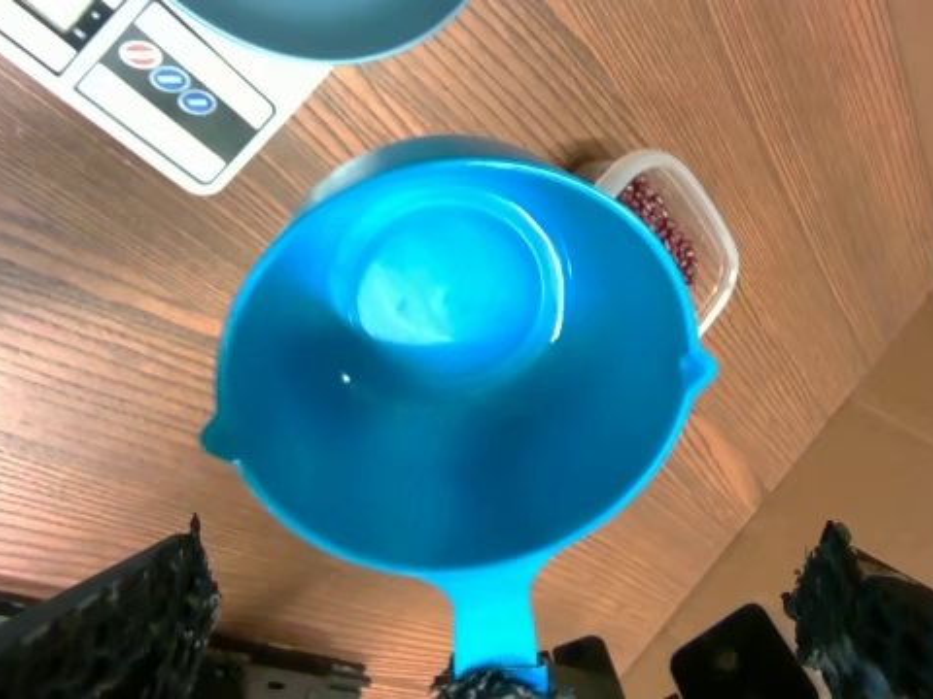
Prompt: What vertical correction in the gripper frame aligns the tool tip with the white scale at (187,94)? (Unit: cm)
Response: Go 5.1 centimetres up.

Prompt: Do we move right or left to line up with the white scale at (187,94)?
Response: Looks like left.

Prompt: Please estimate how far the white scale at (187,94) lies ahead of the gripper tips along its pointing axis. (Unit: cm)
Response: Roughly 24.9 centimetres.

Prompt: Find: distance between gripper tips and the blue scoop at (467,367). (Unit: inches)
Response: I estimate 2.9 inches.

